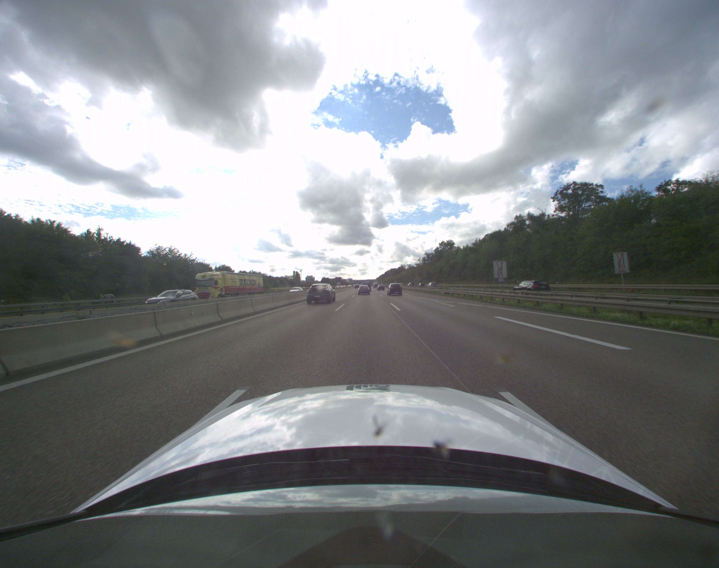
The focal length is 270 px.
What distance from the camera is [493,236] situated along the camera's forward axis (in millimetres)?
68106

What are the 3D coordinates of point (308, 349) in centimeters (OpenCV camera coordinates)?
(-132, 155, 631)

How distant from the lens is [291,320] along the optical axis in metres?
11.8

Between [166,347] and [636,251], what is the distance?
37.9 metres

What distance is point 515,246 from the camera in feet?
168

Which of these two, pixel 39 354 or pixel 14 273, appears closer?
pixel 39 354

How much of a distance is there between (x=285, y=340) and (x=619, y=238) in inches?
1414

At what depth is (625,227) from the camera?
1243 inches

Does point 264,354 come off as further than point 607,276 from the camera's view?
No

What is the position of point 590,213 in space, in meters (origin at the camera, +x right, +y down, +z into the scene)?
(29.23, -8.81, 34.74)

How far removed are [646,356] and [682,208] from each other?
109ft

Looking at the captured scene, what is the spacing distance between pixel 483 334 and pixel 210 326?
9.78 meters

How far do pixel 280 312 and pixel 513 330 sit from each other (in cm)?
1164

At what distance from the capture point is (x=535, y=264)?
141 ft

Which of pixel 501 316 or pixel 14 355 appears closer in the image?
pixel 14 355

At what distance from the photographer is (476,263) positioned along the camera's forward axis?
231ft

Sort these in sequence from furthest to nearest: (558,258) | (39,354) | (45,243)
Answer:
(45,243) → (558,258) → (39,354)

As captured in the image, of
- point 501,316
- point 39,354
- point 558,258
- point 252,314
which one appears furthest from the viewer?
point 558,258

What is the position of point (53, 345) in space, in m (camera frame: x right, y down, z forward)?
(-6.52, 1.30, 5.65)

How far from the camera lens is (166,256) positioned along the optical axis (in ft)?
218

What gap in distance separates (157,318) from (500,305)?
18.0 meters

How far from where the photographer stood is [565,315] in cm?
1210

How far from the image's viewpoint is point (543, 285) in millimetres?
25245
